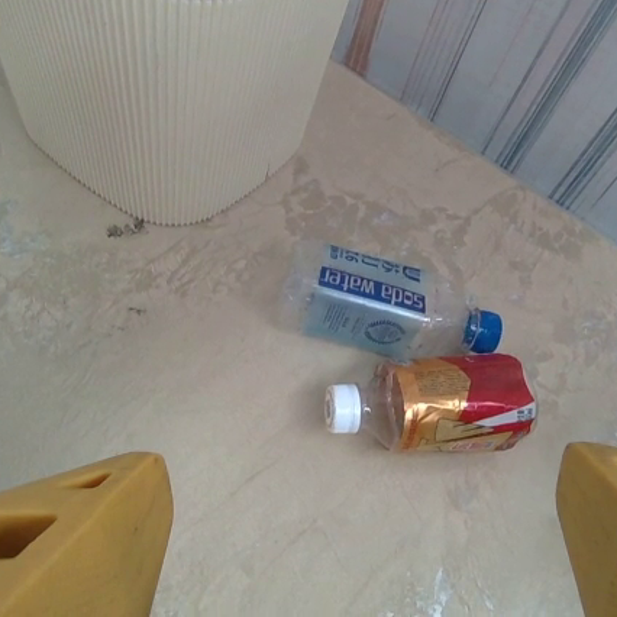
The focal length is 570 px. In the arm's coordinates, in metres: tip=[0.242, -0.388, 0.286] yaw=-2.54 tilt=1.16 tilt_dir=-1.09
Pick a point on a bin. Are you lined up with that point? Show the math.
Bin: pixel (173, 81)
Where the gripper would land if lowered straight down: below the image
Offset right in the image ≈ -0.079 m
Offset up in the image ≈ 0.246 m
Image right, in the arm's axes = (cos(yaw), sin(yaw)) = (cos(-2.54), sin(-2.54)) = (-0.824, -0.566)
Image up, in the arm's axes = (-sin(yaw), cos(yaw)) = (0.566, -0.824)
Move = offset right · image right + offset up · image up = -0.079 · (-0.824, -0.566) + 0.246 · (0.566, -0.824) = (0.204, -0.158) m
Goal = tip + move = (0.242, -0.388) + (0.204, -0.158) = (0.446, -0.546) m
Length of the move = √(0.204² + (-0.158)²) = 0.258 m
Lined up (within 0.02 m)? 0.258 ≥ 0.02, so no
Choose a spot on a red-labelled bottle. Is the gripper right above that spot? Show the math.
Red-labelled bottle: pixel (455, 407)
Where the gripper would land if lowered straight down: below the image
Offset right in the image ≈ 0.117 m
Offset up in the image ≈ 0.120 m
Image right, in the arm's axes = (cos(yaw), sin(yaw)) = (cos(-2.54), sin(-2.54)) = (-0.824, -0.566)
Image up, in the arm's axes = (-sin(yaw), cos(yaw)) = (0.566, -0.824)
Move = offset right · image right + offset up · image up = 0.117 · (-0.824, -0.566) + 0.120 · (0.566, -0.824) = (-0.028, -0.165) m
Goal = tip + move = (0.242, -0.388) + (-0.028, -0.165) = (0.214, -0.553) m
Length of the move = √((-0.028)² + (-0.165)²) = 0.167 m
Lined up (within 0.02 m)? 0.167 ≥ 0.02, so no
